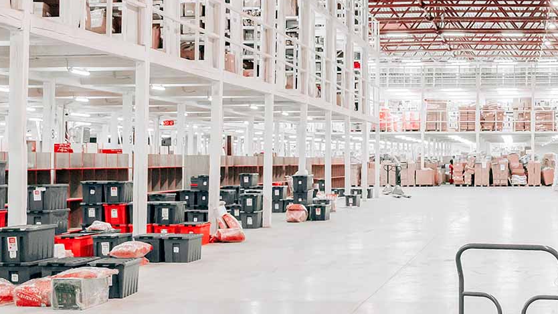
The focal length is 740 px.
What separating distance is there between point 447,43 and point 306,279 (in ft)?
123

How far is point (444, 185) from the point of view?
45.3 metres

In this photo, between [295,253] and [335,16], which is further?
[335,16]

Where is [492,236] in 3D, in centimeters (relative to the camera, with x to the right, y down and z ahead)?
(427, 159, 1455)

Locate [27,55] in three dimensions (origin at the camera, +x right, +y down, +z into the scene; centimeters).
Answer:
(-290, -116, 881)

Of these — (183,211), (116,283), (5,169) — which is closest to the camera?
(116,283)

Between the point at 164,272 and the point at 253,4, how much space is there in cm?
956

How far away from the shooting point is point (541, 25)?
41.7m

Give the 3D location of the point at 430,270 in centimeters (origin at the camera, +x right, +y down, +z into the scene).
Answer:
(209, 157, 1010)

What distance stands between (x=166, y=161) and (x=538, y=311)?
13.7 meters

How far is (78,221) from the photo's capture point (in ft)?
50.7

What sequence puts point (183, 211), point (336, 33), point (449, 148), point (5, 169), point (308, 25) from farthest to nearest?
point (449, 148)
point (336, 33)
point (308, 25)
point (183, 211)
point (5, 169)

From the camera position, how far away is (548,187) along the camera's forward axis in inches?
1660

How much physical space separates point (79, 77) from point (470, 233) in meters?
8.50

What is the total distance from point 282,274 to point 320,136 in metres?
36.6

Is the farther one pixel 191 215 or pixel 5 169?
pixel 191 215

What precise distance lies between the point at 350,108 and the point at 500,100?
2431cm

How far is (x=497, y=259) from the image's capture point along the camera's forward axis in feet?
36.2

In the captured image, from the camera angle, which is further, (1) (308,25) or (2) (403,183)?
(2) (403,183)

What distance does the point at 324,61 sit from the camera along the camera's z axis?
20772 millimetres

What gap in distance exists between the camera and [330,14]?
21901mm

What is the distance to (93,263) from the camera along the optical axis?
8.42m

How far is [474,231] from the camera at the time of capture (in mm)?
15769
